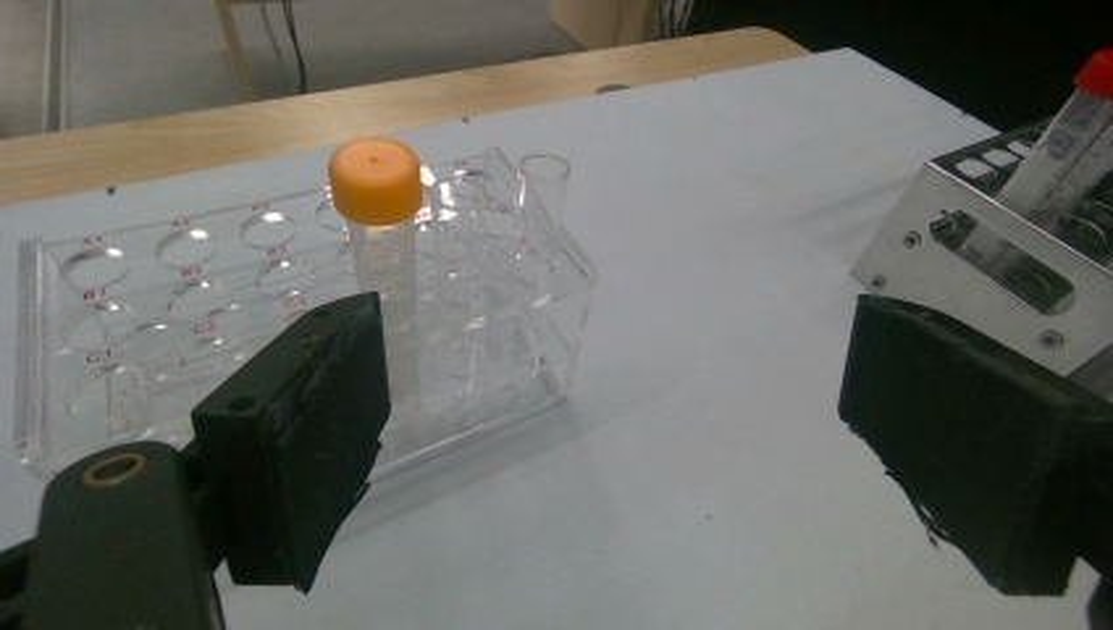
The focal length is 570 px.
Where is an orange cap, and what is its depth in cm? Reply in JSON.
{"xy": [374, 164], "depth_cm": 13.0}
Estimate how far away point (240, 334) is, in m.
0.157
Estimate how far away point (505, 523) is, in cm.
20.2
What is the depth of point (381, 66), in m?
1.824
